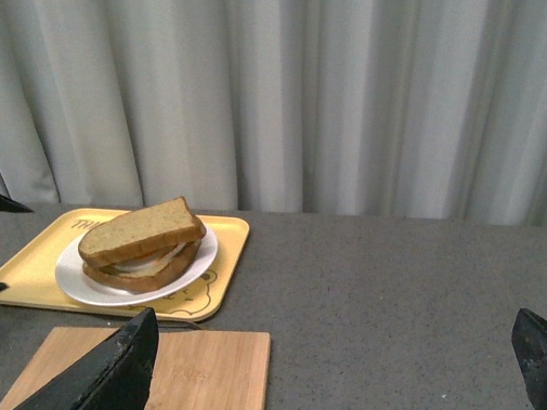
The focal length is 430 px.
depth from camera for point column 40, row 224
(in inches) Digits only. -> 27.4
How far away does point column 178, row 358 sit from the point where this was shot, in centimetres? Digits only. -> 42.7
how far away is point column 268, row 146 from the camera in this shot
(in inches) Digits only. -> 26.9
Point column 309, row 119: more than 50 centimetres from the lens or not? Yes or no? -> yes
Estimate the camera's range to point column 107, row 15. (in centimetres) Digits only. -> 61.2
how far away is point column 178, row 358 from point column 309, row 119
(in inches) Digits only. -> 16.4
